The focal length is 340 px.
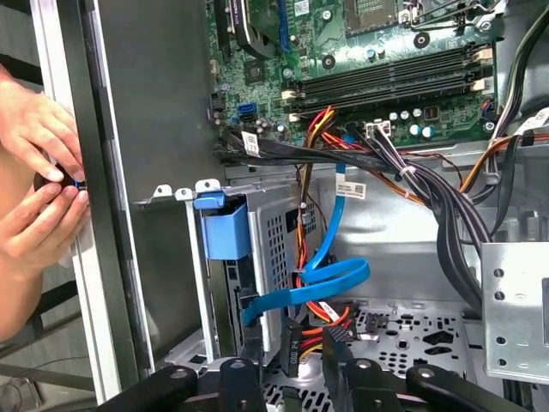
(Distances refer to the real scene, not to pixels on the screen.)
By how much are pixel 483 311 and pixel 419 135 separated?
166 mm

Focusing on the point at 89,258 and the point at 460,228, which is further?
the point at 89,258

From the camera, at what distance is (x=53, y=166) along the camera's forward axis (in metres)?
0.41

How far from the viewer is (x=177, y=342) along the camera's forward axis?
0.26 meters

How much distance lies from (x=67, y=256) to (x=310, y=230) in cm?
41.4

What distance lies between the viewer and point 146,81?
0.25 metres

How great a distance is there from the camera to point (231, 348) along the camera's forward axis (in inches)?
8.43

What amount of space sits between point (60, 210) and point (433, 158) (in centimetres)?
42.0

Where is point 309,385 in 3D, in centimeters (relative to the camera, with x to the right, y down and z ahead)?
(2.3, 10.9, 20.9)

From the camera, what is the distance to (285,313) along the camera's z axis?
0.24 m

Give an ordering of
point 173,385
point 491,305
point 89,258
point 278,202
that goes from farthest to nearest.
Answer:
point 89,258 > point 278,202 > point 491,305 > point 173,385

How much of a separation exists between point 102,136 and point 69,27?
0.07 metres

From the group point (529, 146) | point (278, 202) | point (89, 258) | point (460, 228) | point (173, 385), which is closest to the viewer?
point (173, 385)

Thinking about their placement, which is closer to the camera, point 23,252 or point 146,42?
point 146,42

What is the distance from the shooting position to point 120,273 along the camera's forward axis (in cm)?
21.5

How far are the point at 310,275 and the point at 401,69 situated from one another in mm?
176

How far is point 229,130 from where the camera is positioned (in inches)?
11.33

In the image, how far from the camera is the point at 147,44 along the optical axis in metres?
0.25

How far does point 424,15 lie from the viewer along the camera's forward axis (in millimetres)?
255

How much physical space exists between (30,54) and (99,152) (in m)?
2.01

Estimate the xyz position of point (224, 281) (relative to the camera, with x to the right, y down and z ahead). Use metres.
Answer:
(-0.029, 0.044, 0.209)

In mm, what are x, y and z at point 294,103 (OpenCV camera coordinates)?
(20, -97, 311)

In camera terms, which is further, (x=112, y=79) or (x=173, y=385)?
(x=112, y=79)
